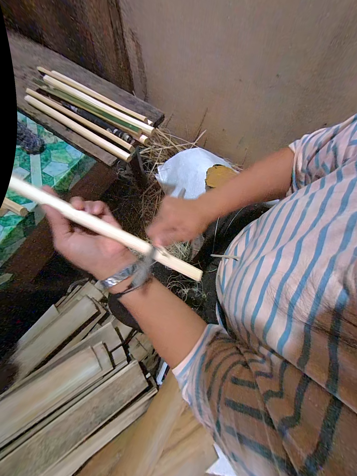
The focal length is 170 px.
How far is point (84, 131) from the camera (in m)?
0.39
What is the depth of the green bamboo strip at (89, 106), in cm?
40.1
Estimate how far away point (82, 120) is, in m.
0.40
